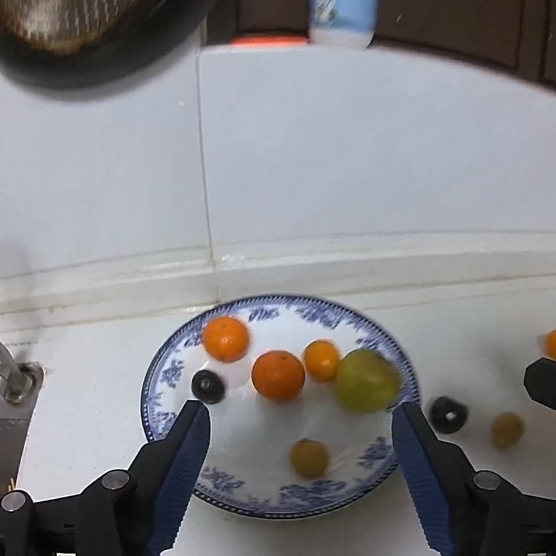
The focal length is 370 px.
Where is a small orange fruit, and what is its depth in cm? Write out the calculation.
Location: (276, 373)
Edges: (251, 375), (304, 375)
Apparent span = 304 - 251 = 53 px
True span ≈ 4.0 cm
Distance from the camera = focal length · true span / apparent span = 370 · 4.0 / 53 = 27.9 cm
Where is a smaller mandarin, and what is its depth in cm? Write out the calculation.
Location: (320, 356)
Edges: (321, 339), (321, 382)
Apparent span = 382 - 339 = 43 px
True span ≈ 3.4 cm
Distance from the camera = focal length · true span / apparent span = 370 · 3.4 / 43 = 29.3 cm
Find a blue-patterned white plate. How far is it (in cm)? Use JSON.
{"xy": [249, 477], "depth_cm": 23.1}
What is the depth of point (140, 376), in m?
0.31
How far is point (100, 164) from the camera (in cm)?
27.4
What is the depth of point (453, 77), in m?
0.28
